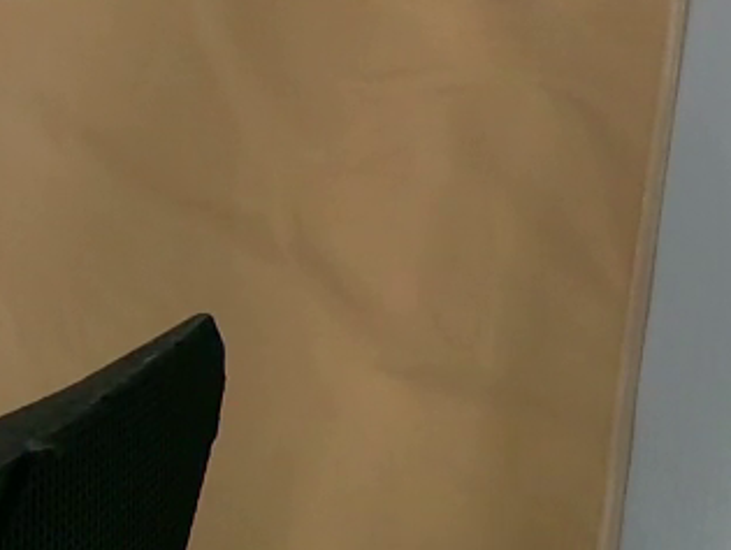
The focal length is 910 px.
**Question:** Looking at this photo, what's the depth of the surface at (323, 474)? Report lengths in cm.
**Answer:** 39 centimetres.

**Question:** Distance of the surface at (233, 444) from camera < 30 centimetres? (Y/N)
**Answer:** N

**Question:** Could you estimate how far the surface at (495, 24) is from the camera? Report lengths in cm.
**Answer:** Depth: 41 centimetres.

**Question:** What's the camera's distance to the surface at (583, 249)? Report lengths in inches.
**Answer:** Roughly 15 inches from the viewpoint.

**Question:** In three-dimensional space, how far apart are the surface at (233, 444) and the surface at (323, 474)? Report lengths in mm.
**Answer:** Approximately 44 millimetres.

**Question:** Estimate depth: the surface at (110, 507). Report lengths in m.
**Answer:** The camera is 0.11 metres from the surface at (110, 507).

